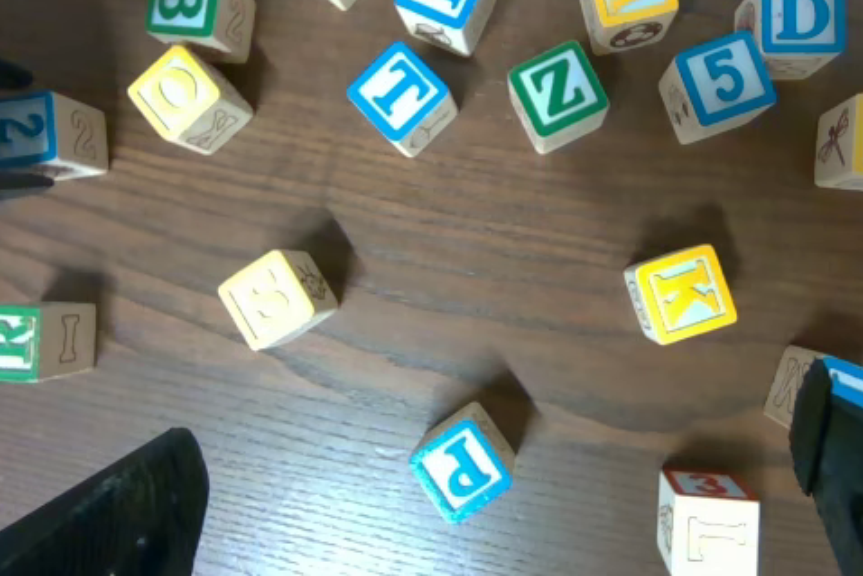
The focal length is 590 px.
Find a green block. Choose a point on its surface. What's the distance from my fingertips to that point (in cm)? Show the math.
Where the fingertips would meet: pixel (483, 463), depth ≈ 9.5 cm
Green block: pixel (8, 334), depth ≈ 23.4 cm
Forward = object depth - fingertip depth = 23.4 - 9.5 = 13.9 cm
Right of the fingertips ≈ -19.2 cm
Down from the fingertips ≈ 0.0 cm
Straight-line distance = √(forward² + right² + down²) = √(13.9² + (-19.2)² + 0.0²) = 23.7 cm
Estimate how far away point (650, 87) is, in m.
0.25
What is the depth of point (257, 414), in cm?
25.5
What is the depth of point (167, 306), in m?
0.26
